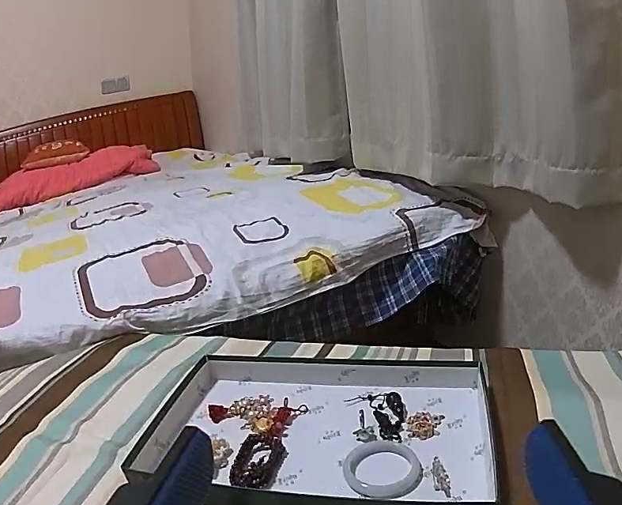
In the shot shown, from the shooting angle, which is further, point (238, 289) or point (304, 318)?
point (304, 318)

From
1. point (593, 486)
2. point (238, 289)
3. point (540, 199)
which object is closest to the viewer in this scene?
point (593, 486)

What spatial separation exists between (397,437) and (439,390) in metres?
0.097

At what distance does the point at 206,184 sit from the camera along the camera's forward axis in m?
1.662

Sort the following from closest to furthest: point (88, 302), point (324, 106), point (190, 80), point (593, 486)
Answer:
point (593, 486) → point (88, 302) → point (324, 106) → point (190, 80)

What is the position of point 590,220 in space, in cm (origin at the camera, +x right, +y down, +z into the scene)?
(58.3, -8.2, 89.6)

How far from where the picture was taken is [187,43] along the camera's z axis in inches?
111.13

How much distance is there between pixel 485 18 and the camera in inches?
37.24

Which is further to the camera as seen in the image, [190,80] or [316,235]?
[190,80]

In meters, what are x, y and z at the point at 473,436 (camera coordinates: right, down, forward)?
(0.160, 0.181, 0.435)

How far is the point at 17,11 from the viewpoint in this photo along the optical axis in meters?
2.185

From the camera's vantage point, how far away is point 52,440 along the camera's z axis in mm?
483

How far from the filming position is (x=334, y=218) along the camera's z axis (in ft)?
3.641

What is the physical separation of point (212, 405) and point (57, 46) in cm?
272.9

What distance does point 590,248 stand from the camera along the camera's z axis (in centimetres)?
91.0

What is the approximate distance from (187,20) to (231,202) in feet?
6.808

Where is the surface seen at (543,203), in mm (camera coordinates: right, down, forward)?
(515, -120, 994)

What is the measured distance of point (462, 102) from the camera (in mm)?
1023

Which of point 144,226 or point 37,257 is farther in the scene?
point 144,226

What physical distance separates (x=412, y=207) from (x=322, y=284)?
0.326m

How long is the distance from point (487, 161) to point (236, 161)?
133.0 cm

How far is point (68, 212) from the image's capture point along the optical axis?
155.7cm

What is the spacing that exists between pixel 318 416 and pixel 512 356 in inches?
10.86
